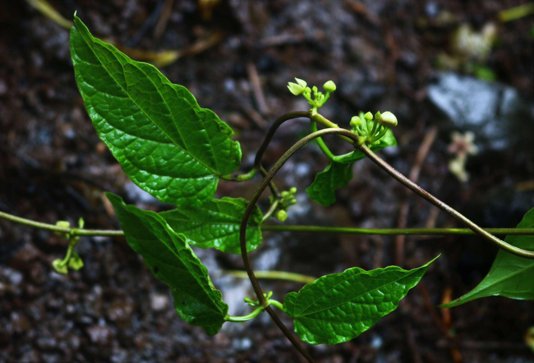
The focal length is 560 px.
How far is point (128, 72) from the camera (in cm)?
15.6
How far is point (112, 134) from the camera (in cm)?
16.3
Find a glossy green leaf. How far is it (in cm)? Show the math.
Position in the image: (152, 123)
Edge pixels: (70, 31), (216, 187)
Size in pixels = sqrt((216 - 70)^2 + (187 - 31)^2) = 214 px
True size ≈ 6.3 cm
Distance from the camera = focal length * true size / size in pixels = 560 * 6.3 / 214 = 16.5 cm
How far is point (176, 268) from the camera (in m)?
0.163
